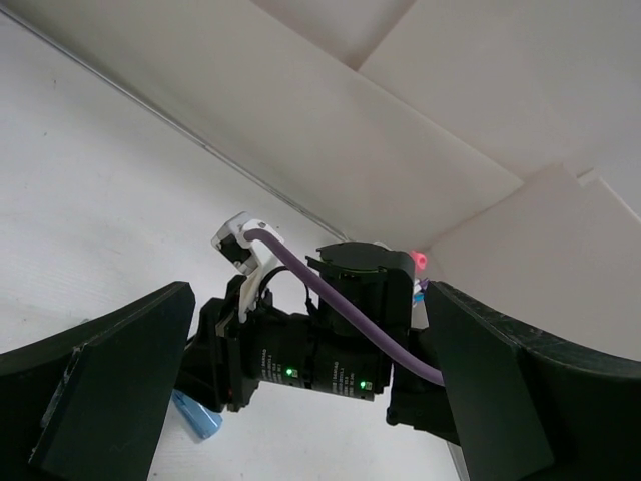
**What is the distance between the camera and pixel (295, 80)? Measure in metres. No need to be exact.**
Roughly 0.63 m from the viewpoint.

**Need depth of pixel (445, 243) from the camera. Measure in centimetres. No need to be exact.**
Around 103 cm.

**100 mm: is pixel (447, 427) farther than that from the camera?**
Yes.

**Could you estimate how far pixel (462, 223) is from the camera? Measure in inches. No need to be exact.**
Pixel (462, 223) sits about 40 in away.

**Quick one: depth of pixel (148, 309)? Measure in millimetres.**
Roughly 114 mm from the viewpoint.

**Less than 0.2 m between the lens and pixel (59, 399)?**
Yes.

